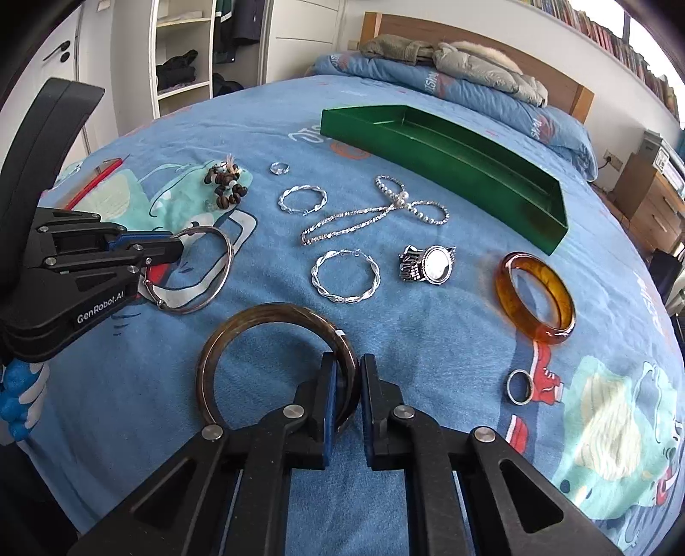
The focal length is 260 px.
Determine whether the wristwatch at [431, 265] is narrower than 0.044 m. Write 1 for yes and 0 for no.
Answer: 1
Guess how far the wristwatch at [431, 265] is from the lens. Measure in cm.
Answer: It's 15.8 cm away.
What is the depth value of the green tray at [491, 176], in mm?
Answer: Maybe 199 mm.
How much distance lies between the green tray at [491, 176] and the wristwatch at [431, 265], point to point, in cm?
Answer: Approximately 12.6 cm.
